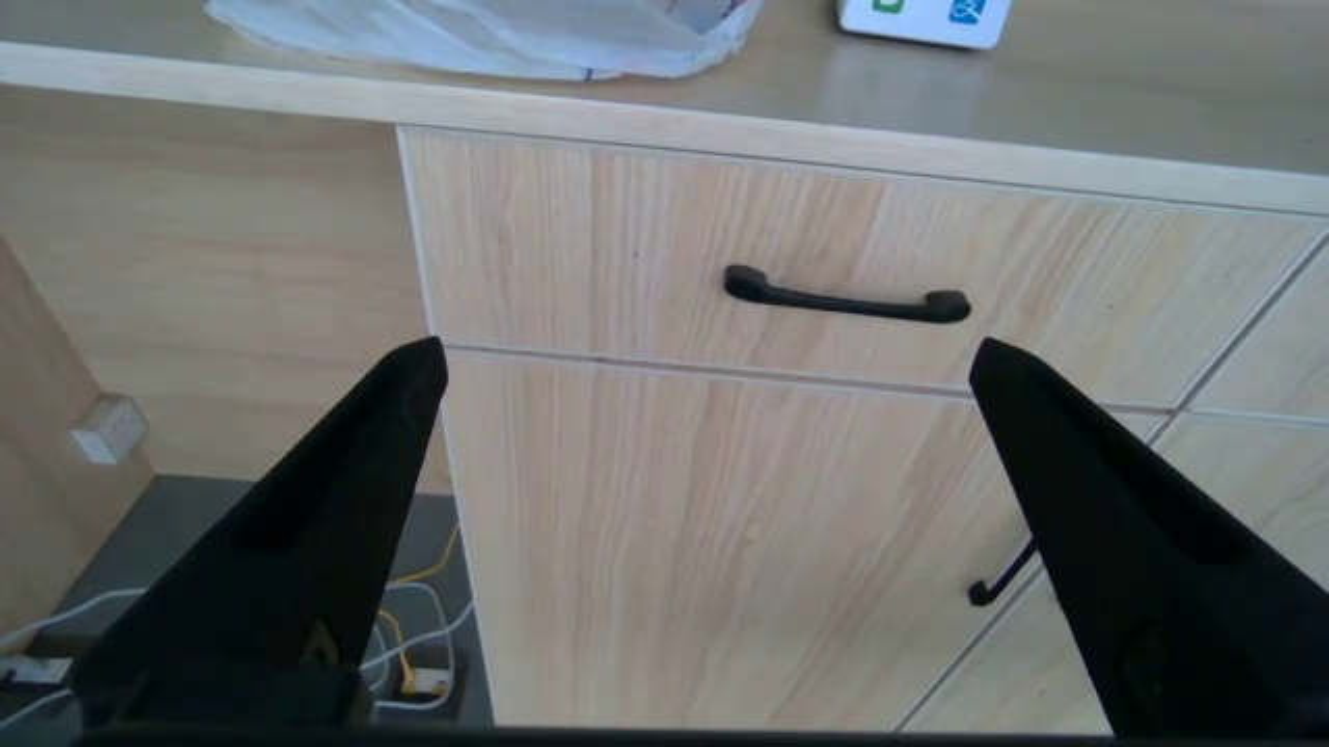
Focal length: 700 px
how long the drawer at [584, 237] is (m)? 0.433
